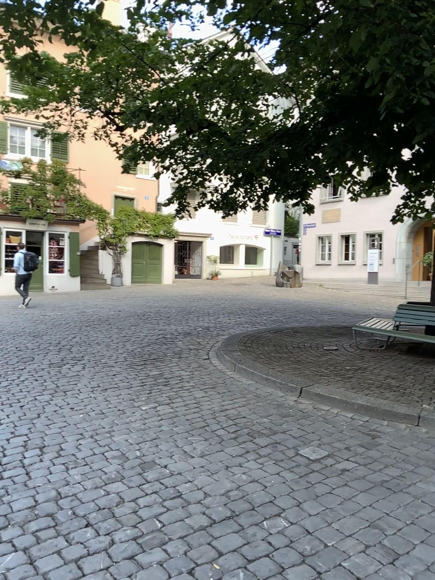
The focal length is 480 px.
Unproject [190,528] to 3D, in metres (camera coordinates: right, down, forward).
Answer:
(-0.15, 1.27, 2.55)

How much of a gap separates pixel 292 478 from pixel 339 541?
0.69 metres

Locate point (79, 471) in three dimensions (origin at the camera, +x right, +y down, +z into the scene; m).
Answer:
(-0.92, 1.21, 3.19)

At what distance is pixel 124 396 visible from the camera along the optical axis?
481cm

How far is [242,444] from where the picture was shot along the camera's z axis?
12.1 ft

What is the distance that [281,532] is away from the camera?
2518mm

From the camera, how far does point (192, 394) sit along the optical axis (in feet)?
16.1

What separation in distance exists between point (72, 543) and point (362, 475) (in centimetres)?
184

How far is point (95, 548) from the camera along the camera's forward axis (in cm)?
238

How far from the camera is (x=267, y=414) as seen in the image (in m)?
4.34

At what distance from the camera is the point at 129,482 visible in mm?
3033

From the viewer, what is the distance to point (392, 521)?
8.65 ft

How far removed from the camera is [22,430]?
12.9ft

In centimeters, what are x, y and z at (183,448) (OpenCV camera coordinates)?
(-26, 119, 357)
